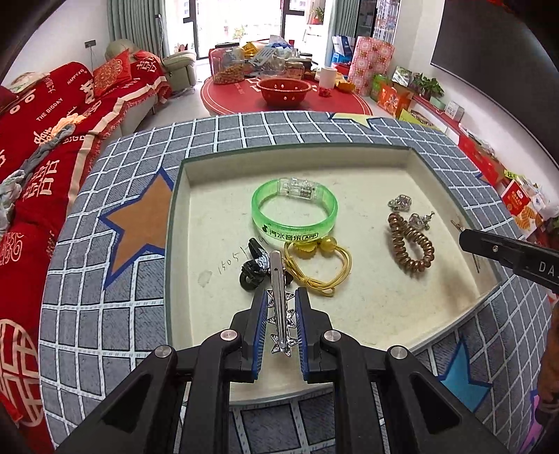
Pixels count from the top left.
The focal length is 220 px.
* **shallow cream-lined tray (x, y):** (353, 164)
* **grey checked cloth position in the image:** (115, 314)
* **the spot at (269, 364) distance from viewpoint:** 13 centimeters
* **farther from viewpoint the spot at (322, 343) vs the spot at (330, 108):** The spot at (330, 108)
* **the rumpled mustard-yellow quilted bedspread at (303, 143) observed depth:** Not in this picture
